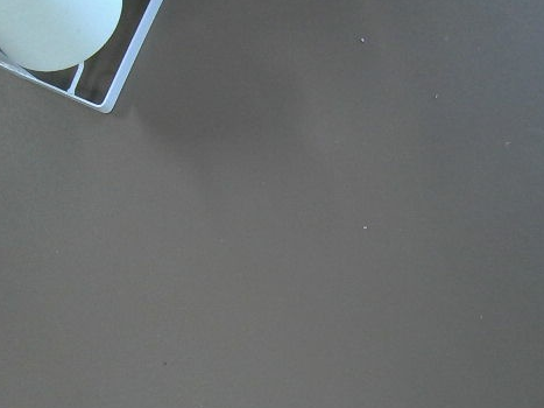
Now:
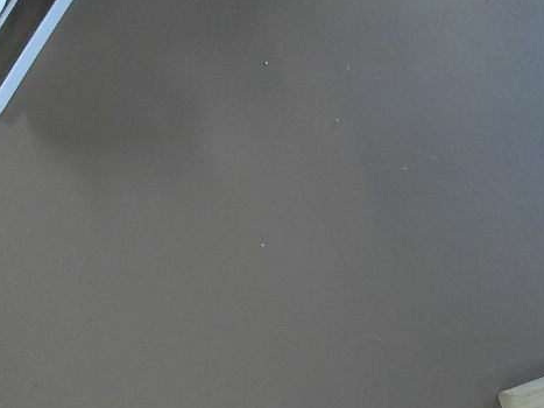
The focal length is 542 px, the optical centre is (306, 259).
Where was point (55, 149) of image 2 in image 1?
[164, 142]
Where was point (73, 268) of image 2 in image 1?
[190, 256]
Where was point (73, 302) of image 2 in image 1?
[192, 287]
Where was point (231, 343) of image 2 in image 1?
[338, 322]
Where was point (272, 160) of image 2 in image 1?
[371, 141]
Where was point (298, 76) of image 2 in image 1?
[395, 51]
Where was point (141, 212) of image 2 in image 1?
[248, 200]
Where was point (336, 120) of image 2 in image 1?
[434, 96]
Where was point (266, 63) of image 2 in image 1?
[362, 40]
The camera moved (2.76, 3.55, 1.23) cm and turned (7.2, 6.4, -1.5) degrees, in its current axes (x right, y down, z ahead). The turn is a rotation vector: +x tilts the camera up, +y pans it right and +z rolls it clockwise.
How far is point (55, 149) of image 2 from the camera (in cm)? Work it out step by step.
In image 1: (164, 142)
Lens distortion: small
With the camera's turn undone = (164, 142) rotated by (-7.2, -6.4, 1.5) degrees = (103, 204)
Shift in y = 204 - 149 = 55 px
Pixels from centre = 204 - 259 = -55 px
Depth = (focal length * move down - pixels from centre * move ahead) / shift = (542 * 3.55 - (-55) * 1.23) / 55 = (1924.1 - (-67.65)) / 55 = 1991.75 / 55 = 36.2 cm
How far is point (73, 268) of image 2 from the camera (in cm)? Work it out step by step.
In image 1: (190, 256)
Lens distortion: small
With the camera's turn undone = (190, 256) rotated by (-7.2, -6.4, 1.5) degrees = (123, 321)
Shift in y = 321 - 268 = 53 px
Pixels from centre = 321 - 259 = 62 px
Depth = (focal length * move down - pixels from centre * move ahead) / shift = (542 * 3.55 - 62 * 1.23) / 53 = (1924.1 - 76.26) / 53 = 1847.84 / 53 = 34.9 cm
